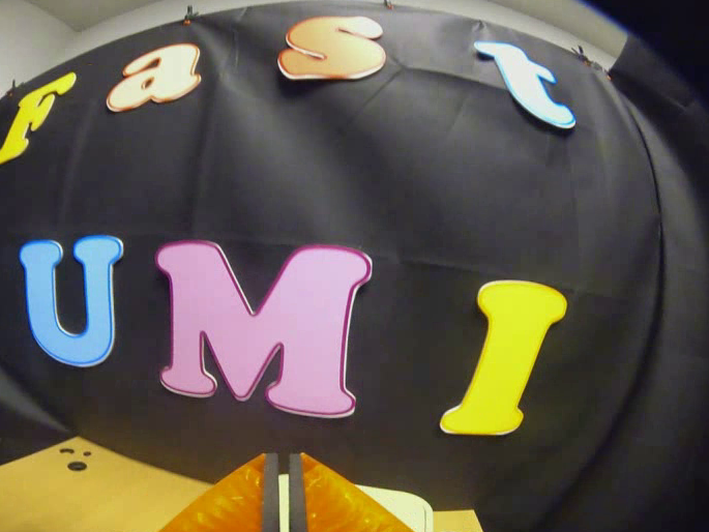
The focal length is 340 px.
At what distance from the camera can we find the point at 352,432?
18.71 inches

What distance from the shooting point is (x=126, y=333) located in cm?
48.1

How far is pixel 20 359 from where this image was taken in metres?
0.464

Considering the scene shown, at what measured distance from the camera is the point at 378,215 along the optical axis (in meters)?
0.473

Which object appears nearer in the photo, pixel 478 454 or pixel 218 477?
pixel 478 454

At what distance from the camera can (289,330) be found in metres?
0.469

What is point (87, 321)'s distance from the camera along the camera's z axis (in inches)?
18.40

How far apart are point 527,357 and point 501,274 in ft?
0.497

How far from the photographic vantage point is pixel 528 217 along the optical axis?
46.2cm

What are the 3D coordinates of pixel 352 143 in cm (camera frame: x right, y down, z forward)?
(0.6, -21.5, 48.1)

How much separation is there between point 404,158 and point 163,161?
0.398 m

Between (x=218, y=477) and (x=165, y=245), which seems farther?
(x=218, y=477)

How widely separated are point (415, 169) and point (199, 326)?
1.428 feet

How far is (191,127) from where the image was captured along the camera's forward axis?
484 millimetres

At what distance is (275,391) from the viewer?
1.549 feet

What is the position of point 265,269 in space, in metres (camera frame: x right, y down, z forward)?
(-0.130, 0.005, 0.473)

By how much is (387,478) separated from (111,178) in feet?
2.695

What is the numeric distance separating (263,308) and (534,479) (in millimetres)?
658

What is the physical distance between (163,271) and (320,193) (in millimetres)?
290

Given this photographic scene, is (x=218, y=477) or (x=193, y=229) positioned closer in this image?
(x=193, y=229)

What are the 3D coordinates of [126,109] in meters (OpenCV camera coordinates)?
(-0.421, -0.392, 0.481)
